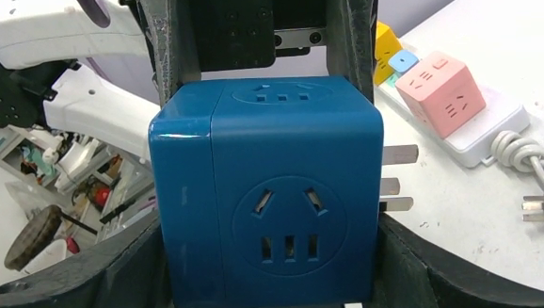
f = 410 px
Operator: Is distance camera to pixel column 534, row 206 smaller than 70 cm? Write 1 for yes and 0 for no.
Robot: 1
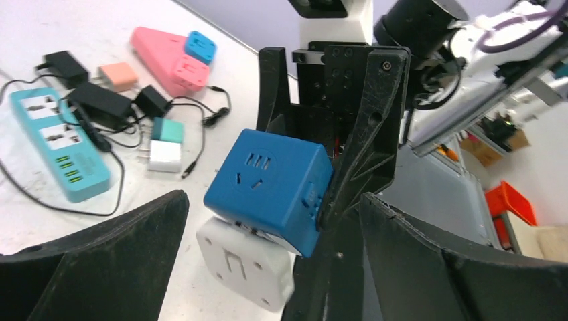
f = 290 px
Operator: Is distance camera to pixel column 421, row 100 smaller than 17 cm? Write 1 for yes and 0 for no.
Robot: 0
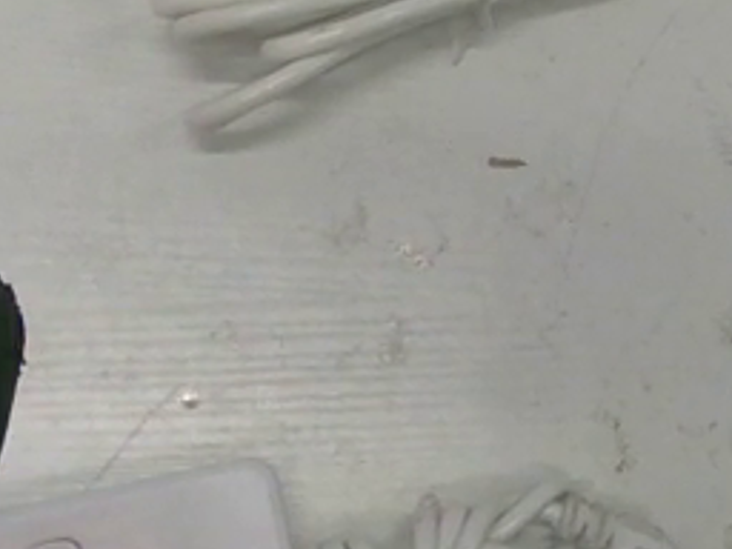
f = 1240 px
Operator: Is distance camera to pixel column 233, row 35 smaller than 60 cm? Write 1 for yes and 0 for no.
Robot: 1
